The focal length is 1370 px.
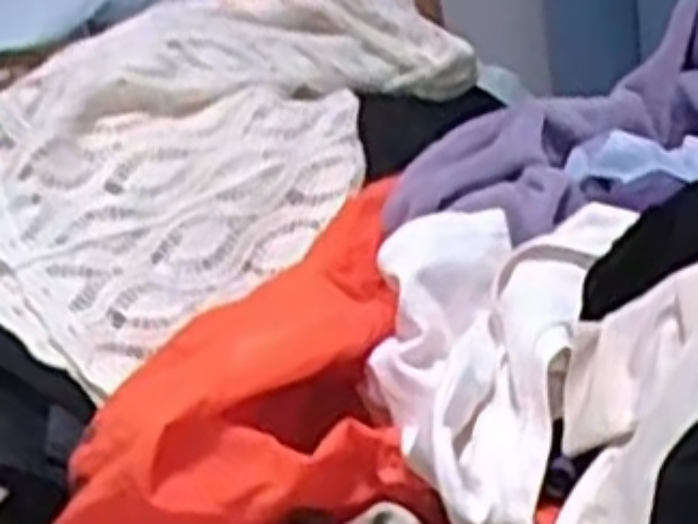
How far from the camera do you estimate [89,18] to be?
4.473ft

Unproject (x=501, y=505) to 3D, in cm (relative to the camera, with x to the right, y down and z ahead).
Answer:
(6.8, 10.9, 60.8)

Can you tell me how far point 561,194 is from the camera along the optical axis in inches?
32.08

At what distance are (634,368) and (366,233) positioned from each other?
0.738 feet

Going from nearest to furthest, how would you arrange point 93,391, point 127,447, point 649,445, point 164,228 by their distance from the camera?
point 649,445, point 127,447, point 93,391, point 164,228

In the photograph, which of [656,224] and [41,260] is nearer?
[656,224]

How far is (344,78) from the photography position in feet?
3.25

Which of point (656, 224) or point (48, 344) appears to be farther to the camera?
point (48, 344)

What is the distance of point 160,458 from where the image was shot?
2.132 feet

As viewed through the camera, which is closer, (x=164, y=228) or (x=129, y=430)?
(x=129, y=430)

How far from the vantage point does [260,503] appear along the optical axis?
2.159ft

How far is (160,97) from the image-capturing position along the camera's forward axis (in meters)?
0.89

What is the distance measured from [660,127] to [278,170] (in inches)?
10.47

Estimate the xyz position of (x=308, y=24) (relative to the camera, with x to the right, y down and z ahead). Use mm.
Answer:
(-29, -174, 1014)

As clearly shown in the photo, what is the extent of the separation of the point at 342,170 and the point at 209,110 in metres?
0.10

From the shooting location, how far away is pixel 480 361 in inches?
25.85

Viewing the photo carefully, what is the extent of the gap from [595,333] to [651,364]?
0.135ft

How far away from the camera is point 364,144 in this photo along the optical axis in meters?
0.91

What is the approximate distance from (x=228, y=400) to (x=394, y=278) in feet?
0.40

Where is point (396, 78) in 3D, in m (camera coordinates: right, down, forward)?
(0.036, -0.139, 1.040)

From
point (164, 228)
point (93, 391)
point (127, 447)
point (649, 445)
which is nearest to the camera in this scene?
point (649, 445)

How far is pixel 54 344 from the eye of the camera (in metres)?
0.76

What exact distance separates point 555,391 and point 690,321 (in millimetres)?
77
